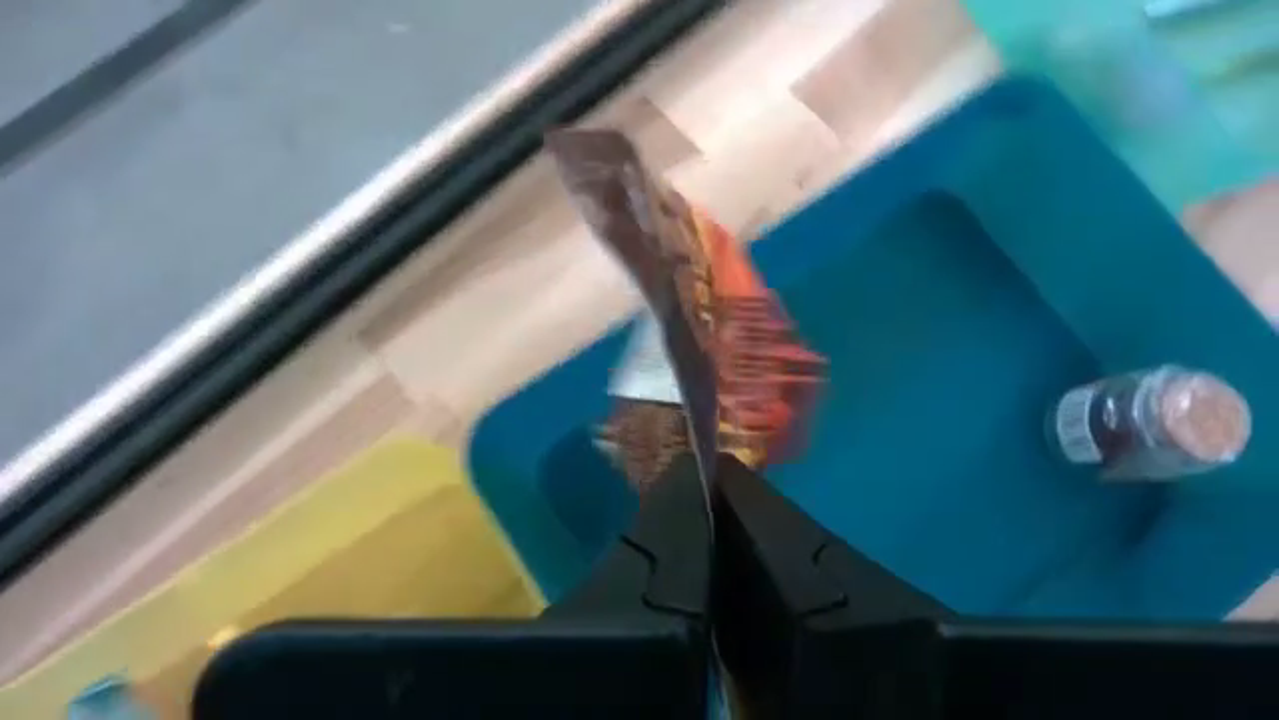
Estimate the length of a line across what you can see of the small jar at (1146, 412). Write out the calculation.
True span: about 4.0 cm
Opposite edges: (1139, 371), (1160, 479)
Span in pixels = sqrt((1160 - 1139)^2 + (479 - 371)^2) = 110 px
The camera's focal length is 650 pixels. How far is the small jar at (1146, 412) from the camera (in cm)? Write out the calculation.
Distance = focal length * true span / span in pixels = 650 * 4.0 / 110 = 23.6 cm
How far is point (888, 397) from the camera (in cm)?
28.0
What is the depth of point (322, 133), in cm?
113.8
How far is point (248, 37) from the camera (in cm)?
120.6
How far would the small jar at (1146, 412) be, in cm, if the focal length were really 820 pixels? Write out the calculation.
Distance = focal length * true span / span in pixels = 820 * 4.0 / 110 = 29.8 cm
